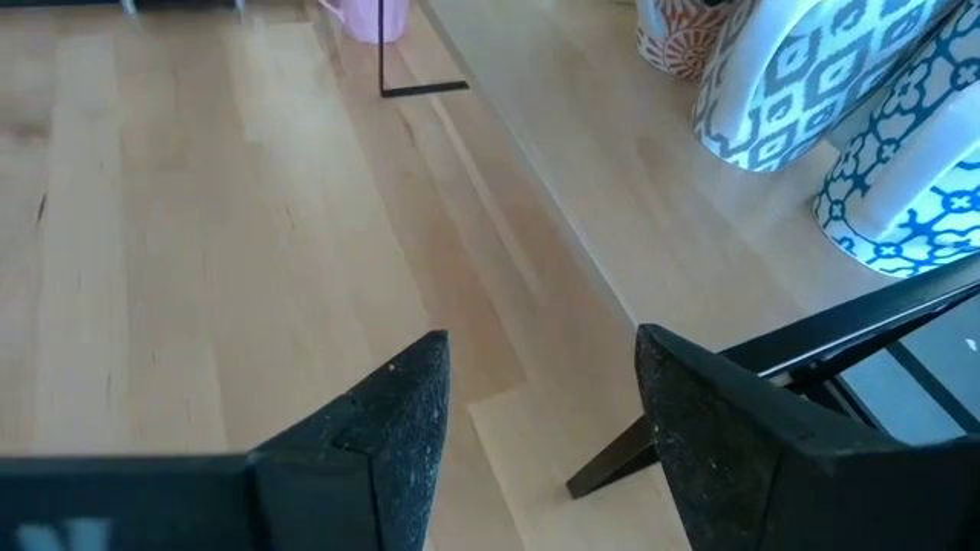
(1) In the direction the gripper is pointing, how far off is the patterned mug seen at (679, 25) in cm? Answer in a sentence.
Solution: Only counting the approach direction, the patterned mug seen at (679, 25) is forward of the fingertip plane by 23.9 cm.
(2) In the direction the gripper is pointing, how far off is the handle seen at (940, 144) in cm? Answer in a sentence.
Solution: Only counting the approach direction, the handle seen at (940, 144) is forward of the fingertip plane by 10.1 cm.
(3) You're looking through the wrist camera. How would you move to aim straight at the patterned mug seen at (679, 25) in cm? Answer in a sentence.
Solution: The horizontal and vertical correction to target the patterned mug seen at (679, 25) is 10.4 cm to the right and 9.2 cm up.
(4) Wrist camera view: which way, up or down, to aim the gripper at the handle seen at (940, 144)? Answer in a sentence.
Solution: In image space, the end effector points at the handle seen at (940, 144) after moving up.
(5) Does reaching the handle seen at (940, 144) mean moving the hand left or right? Answer in a sentence.
Solution: Relative to my fingers, the handle seen at (940, 144) is on my right.
